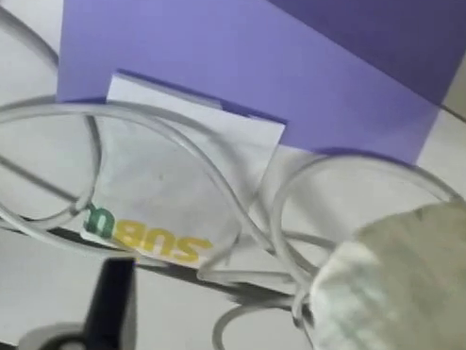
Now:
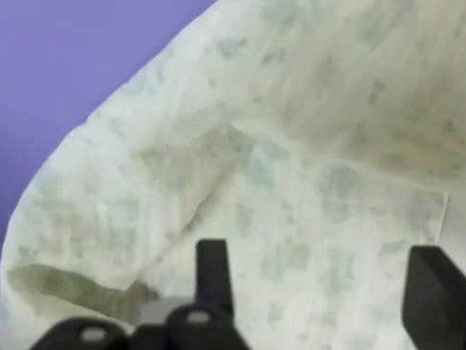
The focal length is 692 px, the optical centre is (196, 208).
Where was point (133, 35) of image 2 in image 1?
out of view
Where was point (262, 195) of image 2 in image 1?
out of view
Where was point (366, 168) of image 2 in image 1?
out of view
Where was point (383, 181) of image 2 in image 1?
out of view
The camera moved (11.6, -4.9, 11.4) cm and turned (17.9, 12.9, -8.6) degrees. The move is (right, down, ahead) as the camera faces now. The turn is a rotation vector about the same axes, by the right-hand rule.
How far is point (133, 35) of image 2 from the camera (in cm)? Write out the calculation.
Same point in image 1: out of view, so can't triangulate
Depth ≈ 29.4 cm
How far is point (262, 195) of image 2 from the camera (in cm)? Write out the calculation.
Same point in image 1: out of view, so can't triangulate
Depth ≈ 30.2 cm
